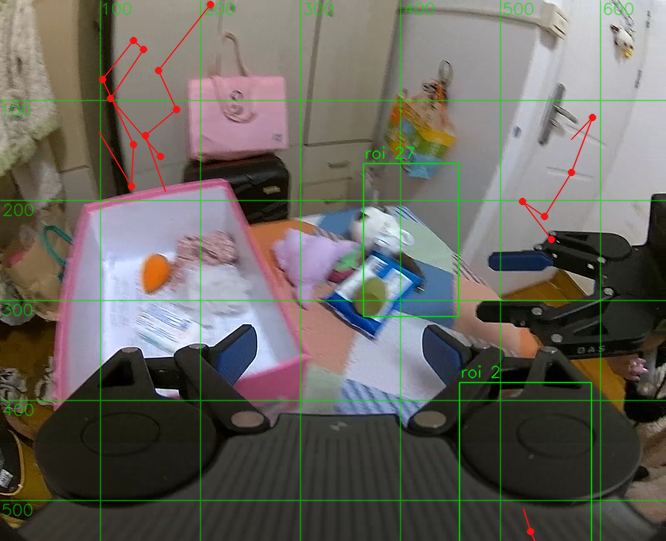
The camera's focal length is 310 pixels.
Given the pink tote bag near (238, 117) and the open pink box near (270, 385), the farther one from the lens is the pink tote bag.
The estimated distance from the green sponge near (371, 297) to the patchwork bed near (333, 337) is 66 millimetres.
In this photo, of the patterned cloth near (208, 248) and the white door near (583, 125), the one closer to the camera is the patterned cloth.
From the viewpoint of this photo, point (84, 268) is 271 millimetres away.
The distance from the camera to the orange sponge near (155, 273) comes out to 347 millimetres.
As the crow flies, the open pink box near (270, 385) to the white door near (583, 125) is 1289 millimetres.
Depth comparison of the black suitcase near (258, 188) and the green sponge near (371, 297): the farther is the black suitcase.
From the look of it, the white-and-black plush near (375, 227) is 441 millimetres from the camera.
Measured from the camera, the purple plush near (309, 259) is 394 millimetres away.
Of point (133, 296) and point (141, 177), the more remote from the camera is point (141, 177).
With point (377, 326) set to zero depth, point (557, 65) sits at 247 millimetres.
